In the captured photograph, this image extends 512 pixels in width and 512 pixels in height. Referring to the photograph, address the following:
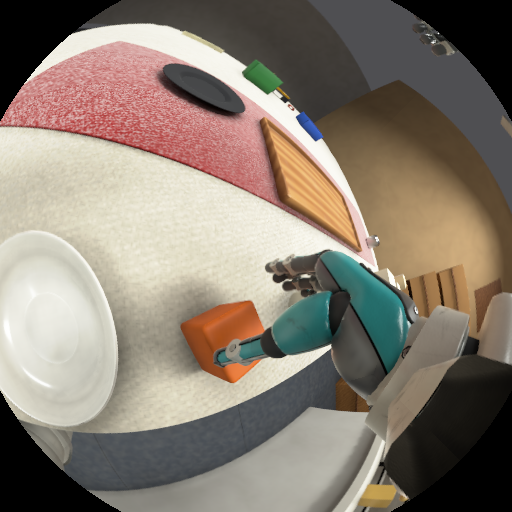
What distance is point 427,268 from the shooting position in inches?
65.56

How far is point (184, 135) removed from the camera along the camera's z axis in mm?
193

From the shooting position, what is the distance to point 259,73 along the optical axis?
1.906 feet

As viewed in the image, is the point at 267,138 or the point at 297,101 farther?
the point at 297,101

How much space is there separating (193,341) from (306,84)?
7.266 meters

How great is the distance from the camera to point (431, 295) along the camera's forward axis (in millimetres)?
1137

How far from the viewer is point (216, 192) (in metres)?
0.212

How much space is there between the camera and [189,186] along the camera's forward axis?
184 mm

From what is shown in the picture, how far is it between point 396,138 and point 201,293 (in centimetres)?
399.2

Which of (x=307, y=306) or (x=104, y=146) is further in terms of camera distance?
(x=104, y=146)

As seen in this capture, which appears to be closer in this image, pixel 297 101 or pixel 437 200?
pixel 437 200

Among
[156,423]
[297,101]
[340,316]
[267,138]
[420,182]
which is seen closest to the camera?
[340,316]

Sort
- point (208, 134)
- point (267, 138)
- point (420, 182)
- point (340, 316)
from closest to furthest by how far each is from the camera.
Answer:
point (340, 316)
point (208, 134)
point (267, 138)
point (420, 182)

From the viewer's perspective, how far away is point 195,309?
0.149 meters

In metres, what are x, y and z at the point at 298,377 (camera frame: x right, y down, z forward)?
(0.386, 1.105, 1.285)

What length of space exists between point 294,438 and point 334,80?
8.421 metres

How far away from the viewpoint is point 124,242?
4.64 inches

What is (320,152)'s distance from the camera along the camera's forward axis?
1.043m

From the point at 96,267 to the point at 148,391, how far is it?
0.350 feet

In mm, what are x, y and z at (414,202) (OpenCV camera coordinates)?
(2525, -852, 1865)

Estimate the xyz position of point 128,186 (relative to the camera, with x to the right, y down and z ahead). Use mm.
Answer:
(-125, -68, 129)

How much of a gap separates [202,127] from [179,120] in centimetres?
4.4

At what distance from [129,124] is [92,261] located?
176mm
